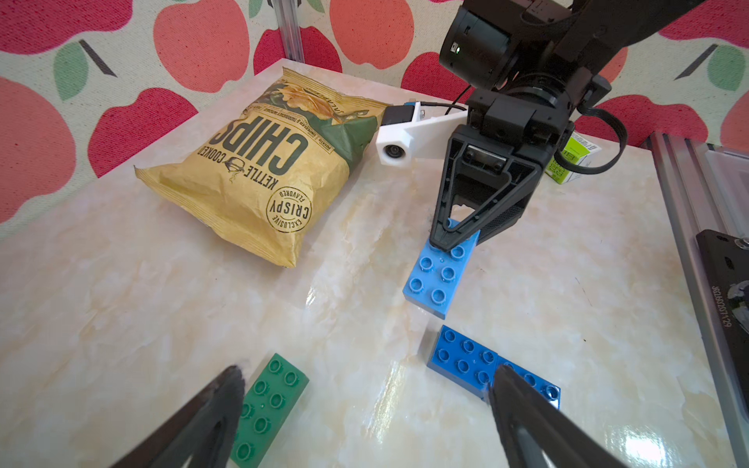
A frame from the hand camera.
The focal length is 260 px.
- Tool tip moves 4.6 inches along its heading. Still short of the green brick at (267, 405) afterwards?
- No.
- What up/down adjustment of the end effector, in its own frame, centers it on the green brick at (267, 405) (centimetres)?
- 10.9 centimetres down.
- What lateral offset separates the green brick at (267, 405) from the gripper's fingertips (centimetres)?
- 7.6 centimetres to the left.
